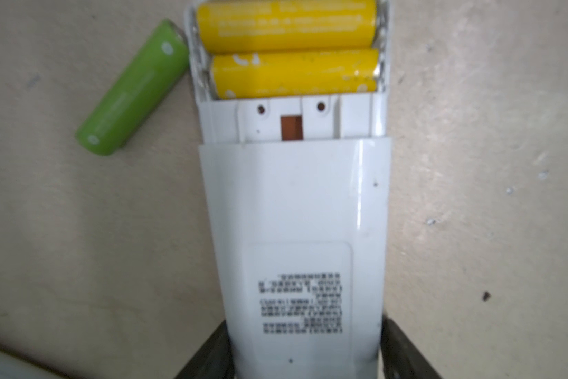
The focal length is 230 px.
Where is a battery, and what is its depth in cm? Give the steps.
Position in the image: (247, 25)
Endpoints: (198, 27), (376, 22)
Apparent size = sqrt((376 - 198)^2 + (27 - 22)^2) = 178 px
Actual size: about 4.3 cm
Depth = focal length * actual size / apparent size = 230 * 4.3 / 178 = 5.6 cm
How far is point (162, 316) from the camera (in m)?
0.099
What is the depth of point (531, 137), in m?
0.072
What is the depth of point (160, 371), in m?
0.109
